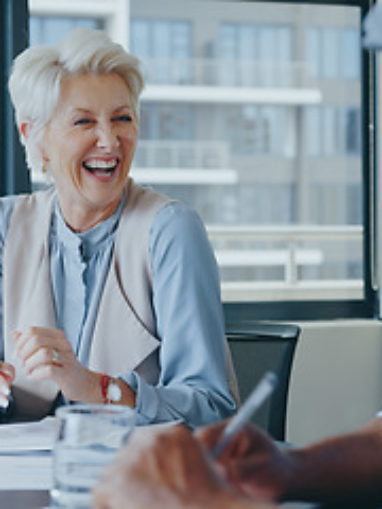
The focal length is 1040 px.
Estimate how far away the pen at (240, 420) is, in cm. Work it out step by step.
Edges: (276, 374), (212, 457)
Real span parallel to the image plane ≈ 10.9 cm
Span in the image = √((276 - 212)² + (457 - 374)²) = 105 px
Depth = focal length · real span / span in the image = 1040 · 10.9 / 105 = 108.0 cm
